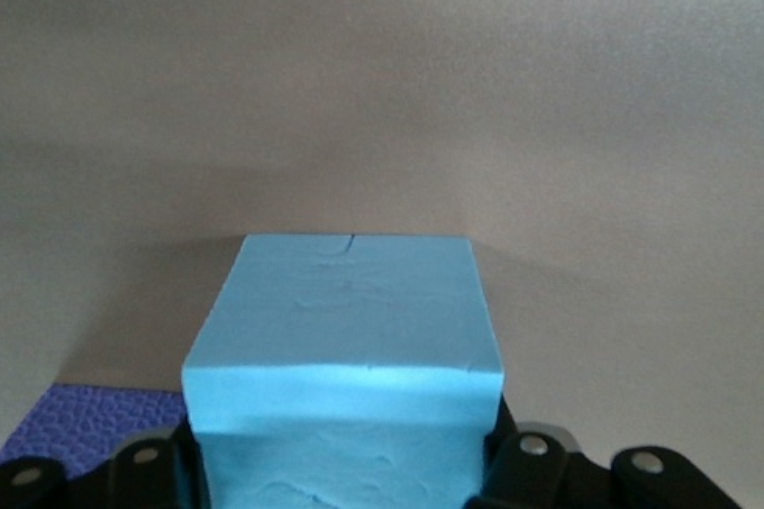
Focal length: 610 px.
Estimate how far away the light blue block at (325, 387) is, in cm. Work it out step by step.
Actual size ~ 6.2 cm
Opposite edges: (183, 387), (500, 387)
Size in pixels = 500 - 183 = 317 px
Distance = focal length * actual size / size in pixels = 610 * 6.2 / 317 = 11.9 cm
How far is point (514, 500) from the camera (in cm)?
9.4
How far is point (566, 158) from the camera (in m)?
0.159
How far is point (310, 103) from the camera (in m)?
0.152
